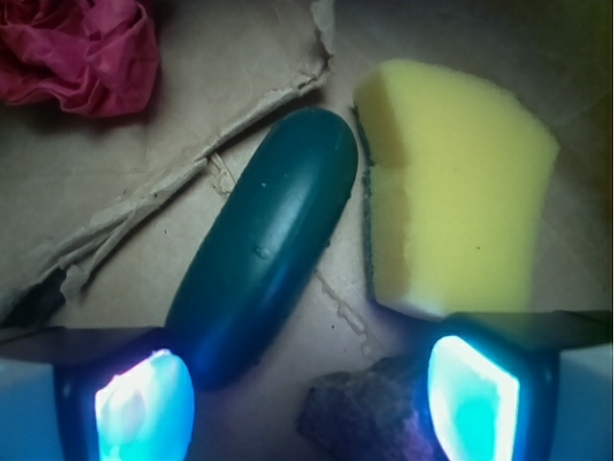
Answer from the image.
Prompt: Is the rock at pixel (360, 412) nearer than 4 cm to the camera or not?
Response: Nope.

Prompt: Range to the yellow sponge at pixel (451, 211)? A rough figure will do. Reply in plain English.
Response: Looking through the camera, the yellow sponge at pixel (451, 211) is about 6 cm away.

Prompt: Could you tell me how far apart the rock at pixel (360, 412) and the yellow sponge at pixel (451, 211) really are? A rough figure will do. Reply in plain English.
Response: In the real scene, the rock at pixel (360, 412) and the yellow sponge at pixel (451, 211) are separated by 5 cm, point to point.

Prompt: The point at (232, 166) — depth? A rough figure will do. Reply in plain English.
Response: The camera sees the point at (232, 166) at a depth of 9 cm.

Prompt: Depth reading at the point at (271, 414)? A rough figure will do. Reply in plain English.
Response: Along the camera's viewing axis, the point at (271, 414) is 8 cm out.

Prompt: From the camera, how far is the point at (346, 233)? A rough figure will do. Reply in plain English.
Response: From the look of it, the point at (346, 233) is 9 cm from the camera.

